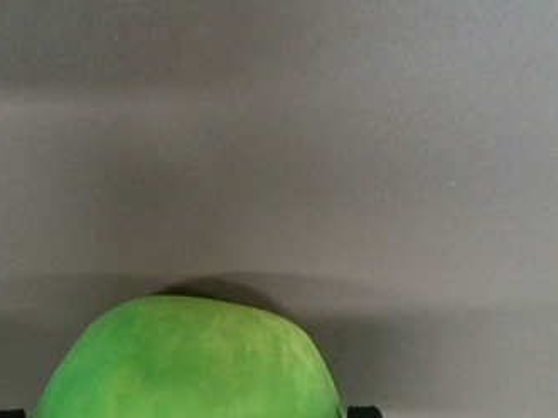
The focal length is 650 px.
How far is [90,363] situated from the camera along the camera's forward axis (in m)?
0.14

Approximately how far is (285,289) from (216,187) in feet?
0.10

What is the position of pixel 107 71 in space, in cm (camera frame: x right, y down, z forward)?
(-3.8, -3.0, 13.9)

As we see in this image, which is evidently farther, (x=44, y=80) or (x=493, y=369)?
(x=493, y=369)

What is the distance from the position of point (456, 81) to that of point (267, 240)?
2.20 inches

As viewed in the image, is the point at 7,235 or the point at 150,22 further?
the point at 7,235

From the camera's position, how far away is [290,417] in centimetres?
13.4

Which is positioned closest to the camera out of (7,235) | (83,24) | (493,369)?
(83,24)

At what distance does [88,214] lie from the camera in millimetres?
153

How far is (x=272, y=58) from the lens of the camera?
139 mm

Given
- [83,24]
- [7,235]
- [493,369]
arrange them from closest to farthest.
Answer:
[83,24] < [7,235] < [493,369]

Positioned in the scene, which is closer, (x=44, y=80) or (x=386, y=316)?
(x=44, y=80)

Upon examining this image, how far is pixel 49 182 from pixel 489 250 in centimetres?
10.6

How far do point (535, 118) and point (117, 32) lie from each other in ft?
0.31

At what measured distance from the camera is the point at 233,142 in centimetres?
14.7

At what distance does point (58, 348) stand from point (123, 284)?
2.8 cm

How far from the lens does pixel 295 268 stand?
162mm

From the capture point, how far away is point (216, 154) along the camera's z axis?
0.15 metres

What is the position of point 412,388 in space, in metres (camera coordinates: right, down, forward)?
(0.035, 0.048, 0.179)

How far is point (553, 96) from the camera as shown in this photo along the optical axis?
0.478ft

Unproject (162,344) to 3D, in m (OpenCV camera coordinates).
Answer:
(-0.025, 0.029, 0.139)

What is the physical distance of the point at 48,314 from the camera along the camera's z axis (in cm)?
16.5
